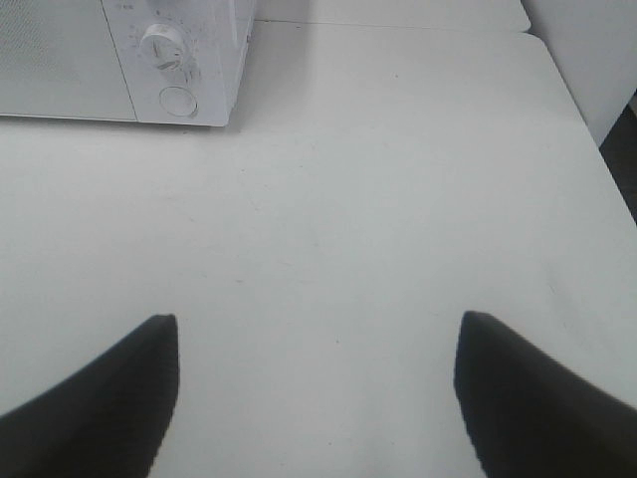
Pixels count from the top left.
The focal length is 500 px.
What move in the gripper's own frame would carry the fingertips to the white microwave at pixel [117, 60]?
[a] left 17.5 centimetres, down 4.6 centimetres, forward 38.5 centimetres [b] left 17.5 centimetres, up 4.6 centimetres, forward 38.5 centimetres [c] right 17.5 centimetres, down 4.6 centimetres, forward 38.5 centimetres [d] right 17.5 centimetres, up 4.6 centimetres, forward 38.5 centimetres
b

